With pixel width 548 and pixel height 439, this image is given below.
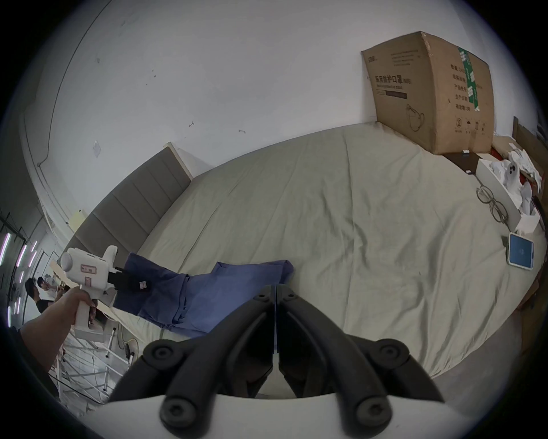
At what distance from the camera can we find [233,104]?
2.869 ft

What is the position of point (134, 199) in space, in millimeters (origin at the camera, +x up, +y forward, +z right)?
(121, 719, -828)

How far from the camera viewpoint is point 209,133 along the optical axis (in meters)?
1.021

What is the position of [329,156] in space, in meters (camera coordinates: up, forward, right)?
(0.259, 0.611, 0.227)

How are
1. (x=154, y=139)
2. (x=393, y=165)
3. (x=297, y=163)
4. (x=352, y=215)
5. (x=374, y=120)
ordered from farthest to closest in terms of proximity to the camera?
(x=154, y=139)
(x=374, y=120)
(x=297, y=163)
(x=393, y=165)
(x=352, y=215)

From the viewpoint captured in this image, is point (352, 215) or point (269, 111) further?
point (269, 111)

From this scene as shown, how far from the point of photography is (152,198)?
0.848 meters

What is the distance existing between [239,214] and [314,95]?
0.877 meters

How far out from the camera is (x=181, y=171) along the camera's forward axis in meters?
1.146

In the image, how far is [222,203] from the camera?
64.7cm

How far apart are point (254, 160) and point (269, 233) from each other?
0.626 m

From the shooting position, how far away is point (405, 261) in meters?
0.228

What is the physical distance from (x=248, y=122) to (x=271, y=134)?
0.180 m

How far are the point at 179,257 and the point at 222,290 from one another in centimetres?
28.4

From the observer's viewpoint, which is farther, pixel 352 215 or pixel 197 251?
pixel 197 251

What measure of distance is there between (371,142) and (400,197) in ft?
1.355

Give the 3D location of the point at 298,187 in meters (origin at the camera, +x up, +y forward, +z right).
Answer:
(0.107, 0.521, 0.080)

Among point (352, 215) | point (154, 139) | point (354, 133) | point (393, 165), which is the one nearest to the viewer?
point (352, 215)

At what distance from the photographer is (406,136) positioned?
55.1 centimetres

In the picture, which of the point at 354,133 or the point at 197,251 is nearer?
the point at 197,251

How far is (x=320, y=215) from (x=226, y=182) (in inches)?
23.04

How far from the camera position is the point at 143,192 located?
2.583ft

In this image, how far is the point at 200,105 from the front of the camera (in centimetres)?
86.8
